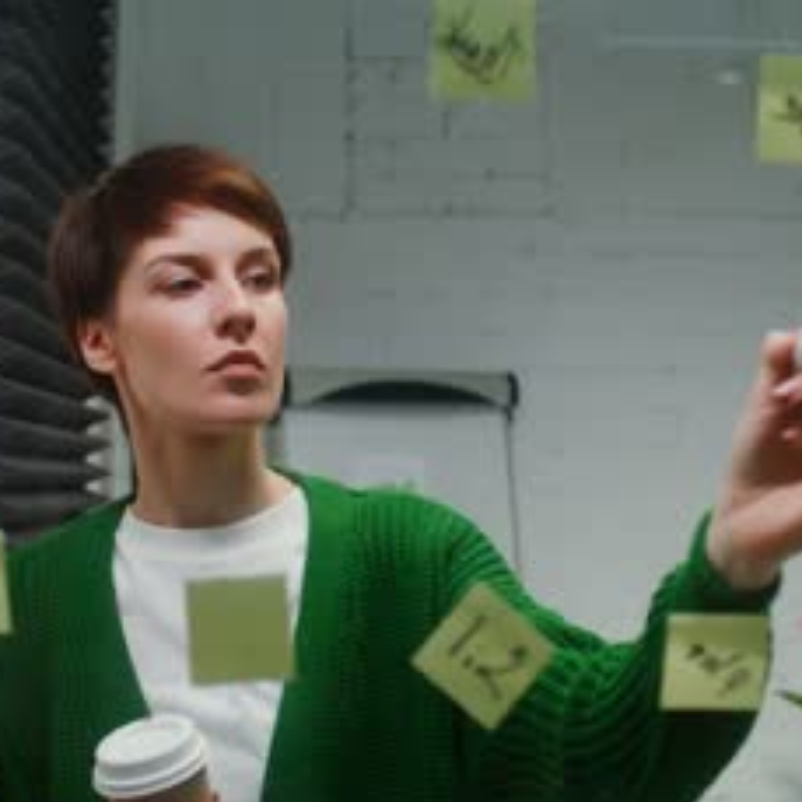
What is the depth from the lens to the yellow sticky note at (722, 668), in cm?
60.8
